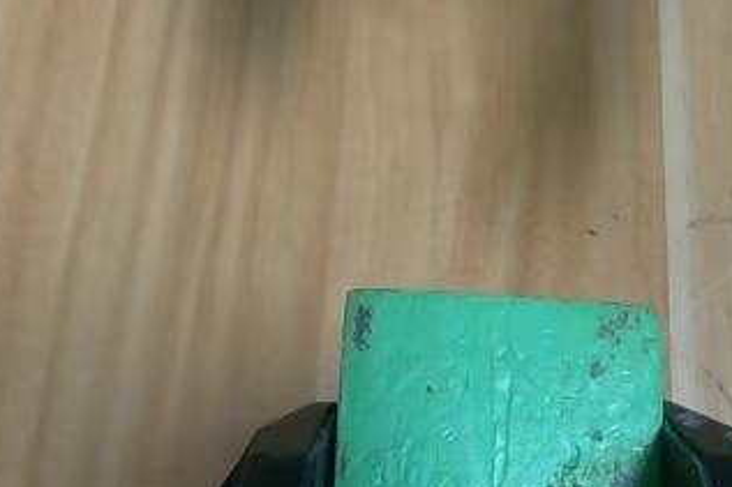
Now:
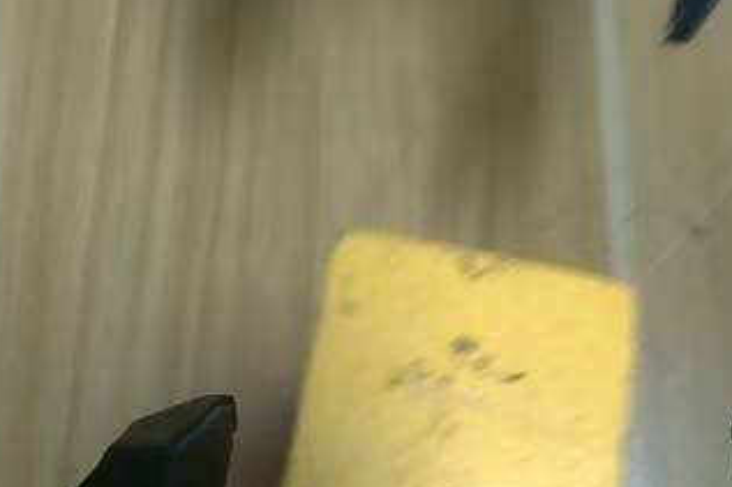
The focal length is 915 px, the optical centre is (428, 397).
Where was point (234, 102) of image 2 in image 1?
[248, 78]
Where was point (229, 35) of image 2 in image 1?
[247, 3]
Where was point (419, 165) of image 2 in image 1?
[453, 157]
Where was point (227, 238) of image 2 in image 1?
[231, 230]
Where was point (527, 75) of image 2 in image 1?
[580, 62]
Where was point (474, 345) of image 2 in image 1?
moved
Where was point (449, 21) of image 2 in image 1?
out of view
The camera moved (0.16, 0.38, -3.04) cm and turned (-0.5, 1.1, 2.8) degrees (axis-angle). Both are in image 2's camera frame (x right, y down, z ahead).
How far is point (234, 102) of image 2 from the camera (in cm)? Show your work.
Match in image 1: (248, 78)
Lens distortion: small
Corrected for the turn = (248, 78) rotated by (0.5, -1.1, -2.8) degrees = (213, 77)
Parallax in y = 77 − 102 = -25 px
Pixels from centre = 77 − 397 = -320 px
Depth = (focal length × move down − pixels from centre × move ahead) ÷ parallax = (915 × 0.38 − (-320) × (-3.04)) ÷ (-25) = (347.7 − 972.8) ÷ (-25) = -625.1 ÷ (-25) = 25.0 cm
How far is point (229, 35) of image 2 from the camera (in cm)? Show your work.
Match in image 1: (247, 3)
Lens distortion: small
Corrected for the turn = (247, 3) rotated by (0.5, -1.1, -2.8) degrees = (209, 2)
Parallax in y = 2 − 35 = -33 px
Pixels from centre = 2 − 397 = -395 px
Depth = (focal length × move down − pixels from centre × move ahead) ÷ parallax = (915 × 0.38 − (-395) × (-3.04)) ÷ (-33) = (347.7 − 1200.8) ÷ (-33) = -853.1 ÷ (-33) = 25.9 cm
